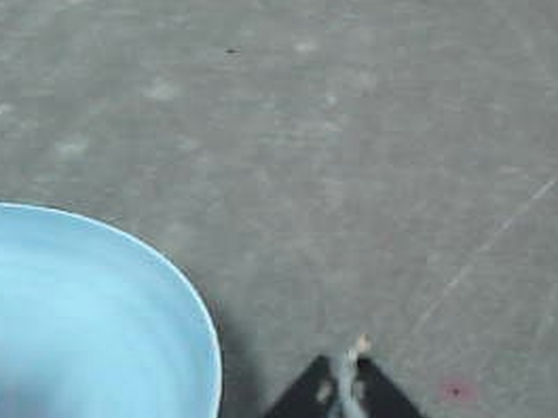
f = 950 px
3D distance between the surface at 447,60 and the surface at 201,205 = 0.178 meters
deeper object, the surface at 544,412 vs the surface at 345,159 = the surface at 345,159
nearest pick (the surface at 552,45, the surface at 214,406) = the surface at 214,406
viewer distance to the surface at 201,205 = 0.388 meters
